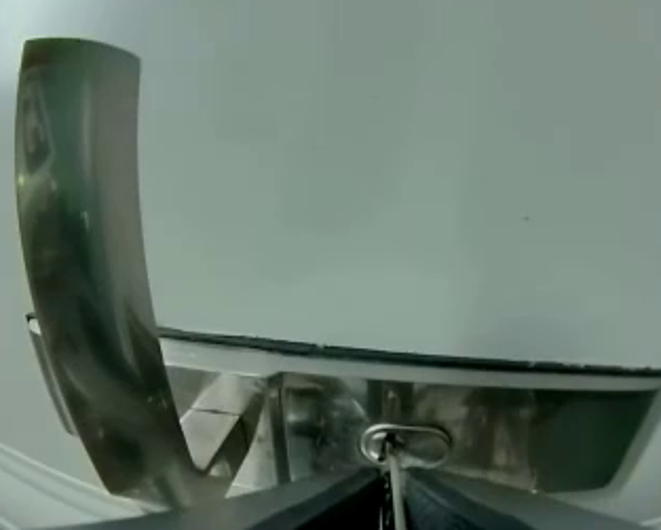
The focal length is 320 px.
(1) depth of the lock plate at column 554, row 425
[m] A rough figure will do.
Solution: It's roughly 0.11 m from the lens.
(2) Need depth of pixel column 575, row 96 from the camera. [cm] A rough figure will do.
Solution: Around 9 cm.
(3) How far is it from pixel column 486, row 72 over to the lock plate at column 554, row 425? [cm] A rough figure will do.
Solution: I'd say 15 cm.
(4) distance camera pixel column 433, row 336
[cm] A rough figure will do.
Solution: The depth is 11 cm.
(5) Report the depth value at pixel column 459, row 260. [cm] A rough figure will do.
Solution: Approximately 11 cm.
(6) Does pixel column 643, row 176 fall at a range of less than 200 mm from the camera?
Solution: yep
